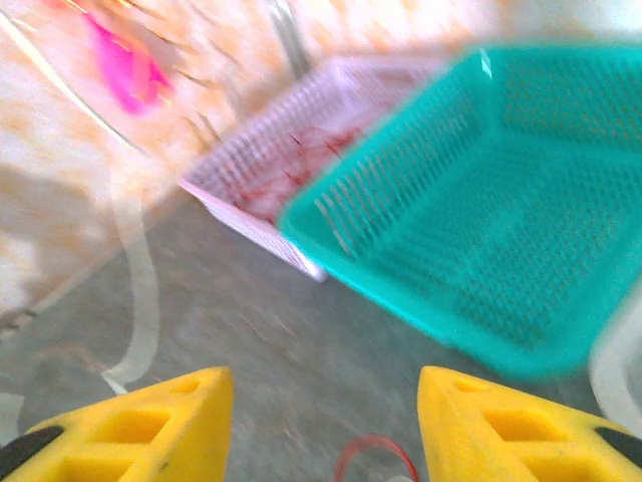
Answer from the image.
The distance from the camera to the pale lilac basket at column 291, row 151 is 62.9 centimeters.
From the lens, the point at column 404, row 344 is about 34.9 centimeters away.
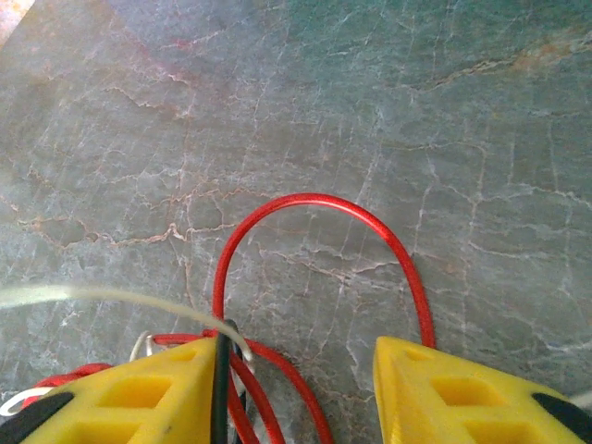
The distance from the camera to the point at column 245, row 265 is 13.4 centimeters.
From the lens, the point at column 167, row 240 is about 16.0 centimeters away.
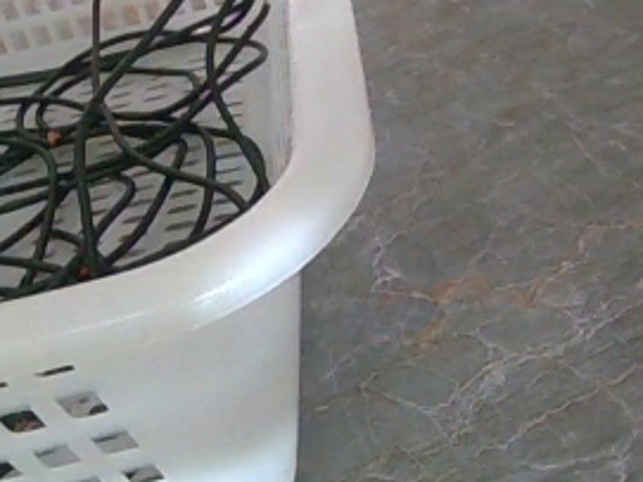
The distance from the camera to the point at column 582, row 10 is 38.5 centimeters.
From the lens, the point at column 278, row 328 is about 16.2 centimeters away.
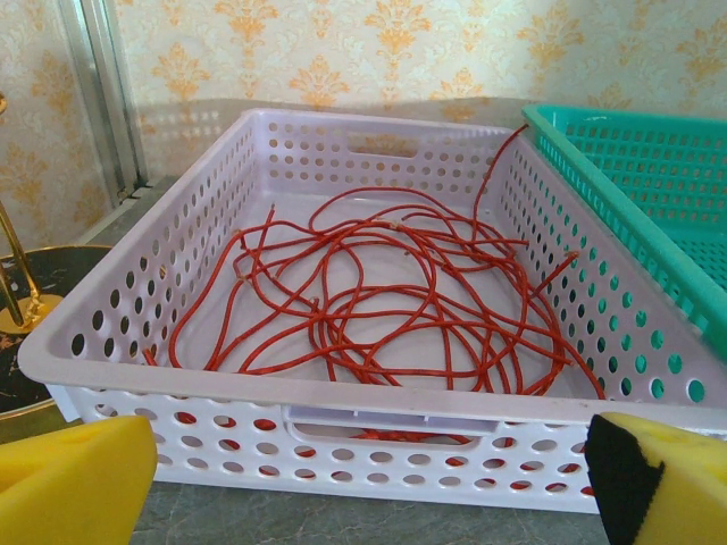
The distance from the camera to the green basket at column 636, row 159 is 41.8 centimeters.
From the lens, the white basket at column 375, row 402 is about 14.2 centimeters away.
